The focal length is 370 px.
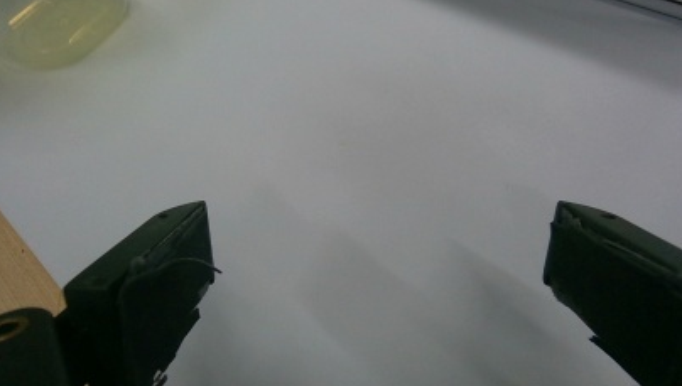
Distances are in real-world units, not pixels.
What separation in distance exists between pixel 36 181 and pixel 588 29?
0.257 metres

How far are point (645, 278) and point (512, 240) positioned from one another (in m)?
0.062

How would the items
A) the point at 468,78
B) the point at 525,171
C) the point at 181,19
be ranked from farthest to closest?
the point at 181,19 → the point at 468,78 → the point at 525,171

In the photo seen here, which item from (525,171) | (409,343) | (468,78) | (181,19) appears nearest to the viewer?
(409,343)

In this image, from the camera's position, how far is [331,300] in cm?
12.3

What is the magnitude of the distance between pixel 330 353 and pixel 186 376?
4.7 centimetres

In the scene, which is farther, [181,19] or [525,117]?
[181,19]

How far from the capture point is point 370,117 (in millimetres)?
156

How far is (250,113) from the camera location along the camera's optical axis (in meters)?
0.165

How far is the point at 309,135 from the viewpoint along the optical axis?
155mm

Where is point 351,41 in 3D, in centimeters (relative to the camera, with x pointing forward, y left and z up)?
(17.7, -0.5, 7.3)

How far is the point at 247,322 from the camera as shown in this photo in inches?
4.84

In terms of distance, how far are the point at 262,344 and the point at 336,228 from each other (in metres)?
0.046

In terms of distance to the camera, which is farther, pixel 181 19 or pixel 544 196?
pixel 181 19

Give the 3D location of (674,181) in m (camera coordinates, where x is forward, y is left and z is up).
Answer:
(0.127, -0.118, 0.004)

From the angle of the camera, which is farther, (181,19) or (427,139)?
(181,19)

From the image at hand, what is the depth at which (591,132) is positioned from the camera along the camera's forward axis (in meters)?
0.140

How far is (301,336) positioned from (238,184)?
0.212 ft

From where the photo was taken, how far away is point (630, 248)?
0.068m

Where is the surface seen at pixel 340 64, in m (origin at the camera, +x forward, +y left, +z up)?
(0.172, 0.000, 0.060)

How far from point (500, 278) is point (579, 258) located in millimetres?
44

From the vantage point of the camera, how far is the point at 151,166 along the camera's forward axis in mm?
159

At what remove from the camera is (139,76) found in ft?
0.613
